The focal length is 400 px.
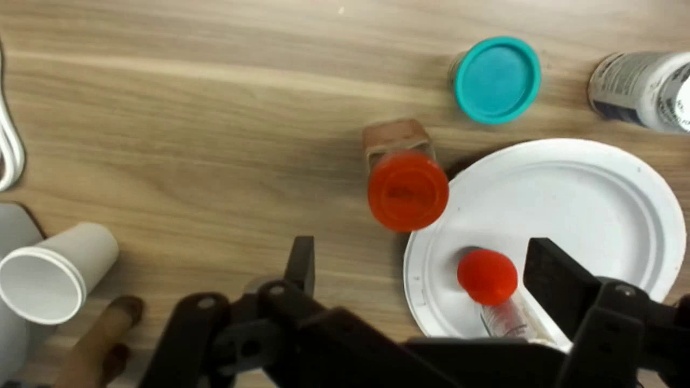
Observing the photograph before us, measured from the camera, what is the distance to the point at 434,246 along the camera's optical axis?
1.090 feet

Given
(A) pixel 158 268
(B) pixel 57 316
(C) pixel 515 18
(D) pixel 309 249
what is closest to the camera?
(D) pixel 309 249

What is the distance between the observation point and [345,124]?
30.7 cm

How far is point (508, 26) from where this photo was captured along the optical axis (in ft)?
0.917

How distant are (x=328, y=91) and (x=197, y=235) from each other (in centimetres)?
16.9

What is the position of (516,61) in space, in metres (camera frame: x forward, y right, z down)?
(0.239, 0.102, -0.082)

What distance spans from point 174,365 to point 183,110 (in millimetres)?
260

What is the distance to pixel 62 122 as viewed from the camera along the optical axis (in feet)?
1.028

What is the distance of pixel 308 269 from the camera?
5.13 inches

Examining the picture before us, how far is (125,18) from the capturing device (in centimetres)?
28.6

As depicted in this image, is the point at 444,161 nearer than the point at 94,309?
Yes

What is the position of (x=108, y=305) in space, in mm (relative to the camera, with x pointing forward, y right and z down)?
(354, -214, 98)

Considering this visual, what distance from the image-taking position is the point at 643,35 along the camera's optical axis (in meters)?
0.278

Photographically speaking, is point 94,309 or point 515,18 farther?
point 94,309

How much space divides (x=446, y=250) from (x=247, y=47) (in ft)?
0.749

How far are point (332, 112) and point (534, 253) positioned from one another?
19.3 cm

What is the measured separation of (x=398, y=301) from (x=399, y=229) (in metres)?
0.162

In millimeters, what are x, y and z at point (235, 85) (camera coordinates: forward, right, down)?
(299, -84, -84)

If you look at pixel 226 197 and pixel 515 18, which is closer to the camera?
pixel 515 18

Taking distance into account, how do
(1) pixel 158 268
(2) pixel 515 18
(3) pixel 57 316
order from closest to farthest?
1. (2) pixel 515 18
2. (3) pixel 57 316
3. (1) pixel 158 268

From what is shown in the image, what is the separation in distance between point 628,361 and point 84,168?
0.372 m

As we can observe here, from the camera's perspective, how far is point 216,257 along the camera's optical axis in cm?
35.2

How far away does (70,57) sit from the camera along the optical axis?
0.296 m
